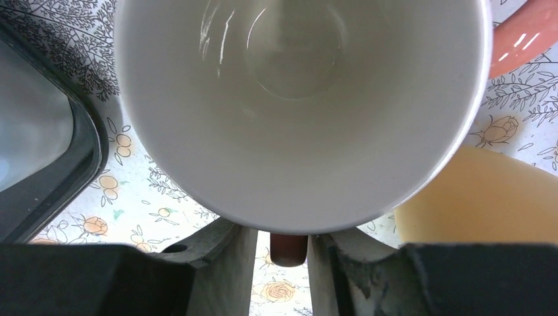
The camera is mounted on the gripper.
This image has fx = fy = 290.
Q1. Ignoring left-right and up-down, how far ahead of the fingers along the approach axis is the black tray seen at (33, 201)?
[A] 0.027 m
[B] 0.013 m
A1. [A]

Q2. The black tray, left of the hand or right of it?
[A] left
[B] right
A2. [A]

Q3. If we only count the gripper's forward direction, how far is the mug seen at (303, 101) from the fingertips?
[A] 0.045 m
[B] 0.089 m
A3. [A]

